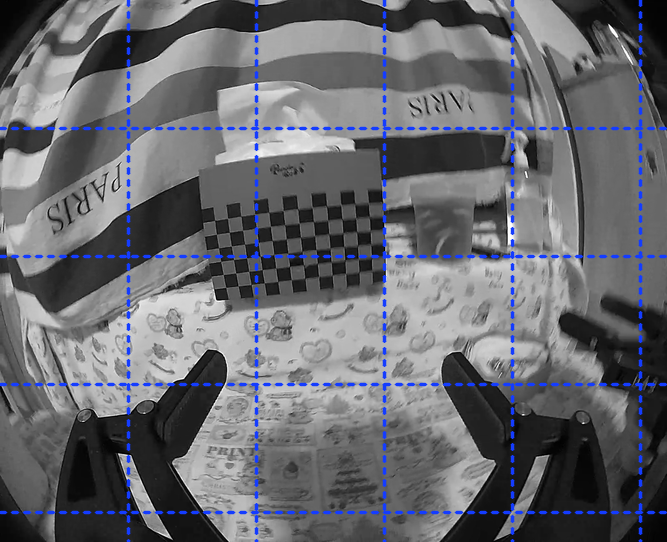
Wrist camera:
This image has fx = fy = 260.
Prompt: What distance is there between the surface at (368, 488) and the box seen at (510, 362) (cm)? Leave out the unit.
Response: 24.1

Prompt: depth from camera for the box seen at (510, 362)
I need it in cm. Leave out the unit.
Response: 26.5

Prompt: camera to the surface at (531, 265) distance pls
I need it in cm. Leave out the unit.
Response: 29.2

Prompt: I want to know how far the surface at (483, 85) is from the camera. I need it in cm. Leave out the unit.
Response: 28.2

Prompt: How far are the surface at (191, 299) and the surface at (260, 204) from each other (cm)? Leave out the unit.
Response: 13.9

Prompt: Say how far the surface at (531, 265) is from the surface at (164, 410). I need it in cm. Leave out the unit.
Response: 42.1

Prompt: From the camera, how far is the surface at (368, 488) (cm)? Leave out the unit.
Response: 15.7

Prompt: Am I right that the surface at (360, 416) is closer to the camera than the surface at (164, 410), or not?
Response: No

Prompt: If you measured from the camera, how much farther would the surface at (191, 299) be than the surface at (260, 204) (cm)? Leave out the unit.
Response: 4.2

